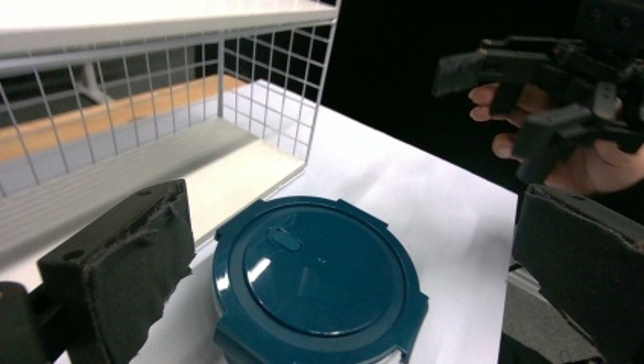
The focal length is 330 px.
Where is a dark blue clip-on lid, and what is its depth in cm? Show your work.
Position in the image: (321, 301)
Endpoints: (214, 280), (416, 280)
Span in the image = 416 − 214 = 202 px
Physical span ≈ 13.9 cm
Distance from the camera = focal length × physical span / span in the image = 330 × 13.9 / 202 = 22.7 cm
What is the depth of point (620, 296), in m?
0.062
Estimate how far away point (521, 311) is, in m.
1.192
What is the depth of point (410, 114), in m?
0.932
